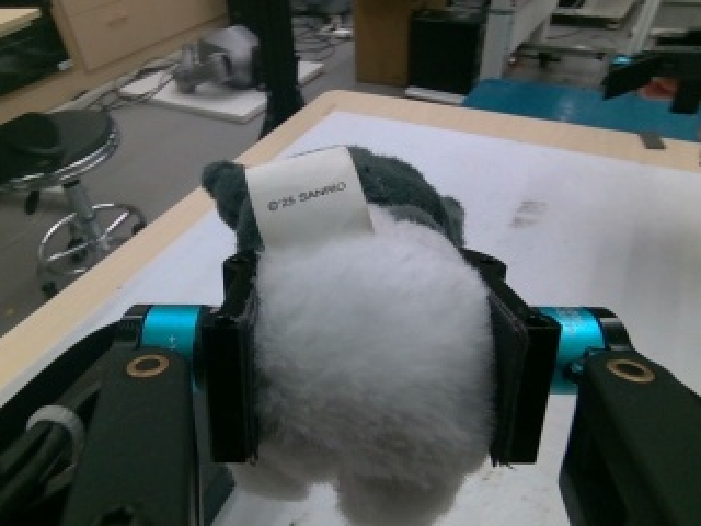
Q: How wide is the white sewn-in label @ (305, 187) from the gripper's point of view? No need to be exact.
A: 2 cm
